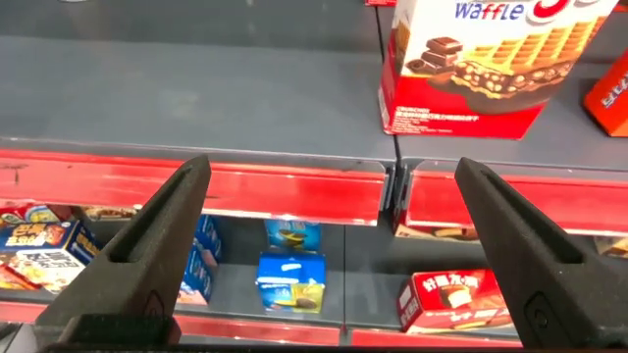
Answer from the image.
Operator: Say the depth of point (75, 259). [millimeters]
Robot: about 473 millimeters
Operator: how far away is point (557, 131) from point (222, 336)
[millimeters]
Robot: about 571 millimeters
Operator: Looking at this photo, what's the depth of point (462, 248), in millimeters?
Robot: about 595 millimeters
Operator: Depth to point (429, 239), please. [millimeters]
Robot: about 607 millimeters
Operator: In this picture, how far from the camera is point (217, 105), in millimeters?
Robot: about 251 millimeters
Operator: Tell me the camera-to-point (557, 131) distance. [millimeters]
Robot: about 226 millimeters
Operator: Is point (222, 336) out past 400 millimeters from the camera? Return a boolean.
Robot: true
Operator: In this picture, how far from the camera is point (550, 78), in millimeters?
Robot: about 182 millimeters
